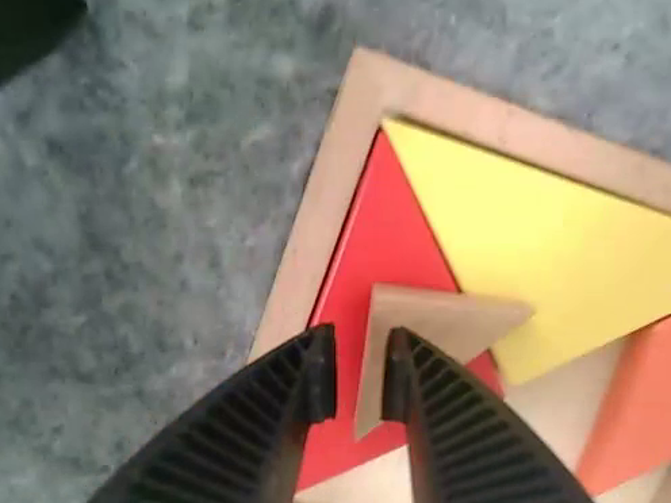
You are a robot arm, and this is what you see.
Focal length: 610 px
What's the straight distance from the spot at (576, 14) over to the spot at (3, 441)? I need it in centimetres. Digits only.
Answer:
16.6
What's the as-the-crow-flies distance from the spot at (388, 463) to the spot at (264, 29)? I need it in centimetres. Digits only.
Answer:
10.6
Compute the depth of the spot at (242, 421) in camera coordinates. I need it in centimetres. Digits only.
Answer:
9.5
